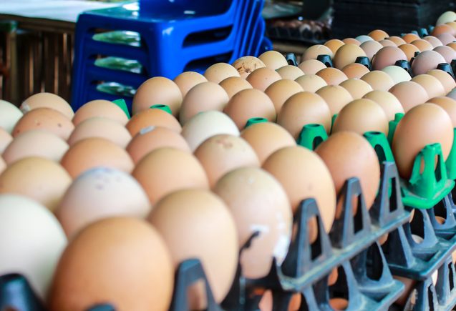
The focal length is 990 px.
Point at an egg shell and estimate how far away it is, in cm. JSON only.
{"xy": [421, 135], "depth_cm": 64.1}
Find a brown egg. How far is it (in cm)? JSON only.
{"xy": [258, 217], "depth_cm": 51.2}
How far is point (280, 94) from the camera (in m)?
0.70
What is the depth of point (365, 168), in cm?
58.4
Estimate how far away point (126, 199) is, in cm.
50.3
